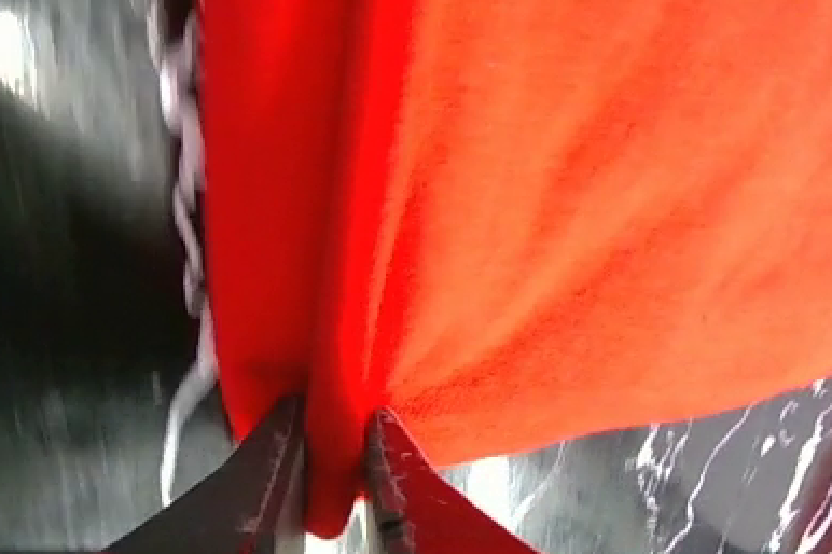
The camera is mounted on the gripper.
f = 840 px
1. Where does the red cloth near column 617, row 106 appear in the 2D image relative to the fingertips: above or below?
Above.
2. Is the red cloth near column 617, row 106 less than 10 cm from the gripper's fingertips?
Yes.
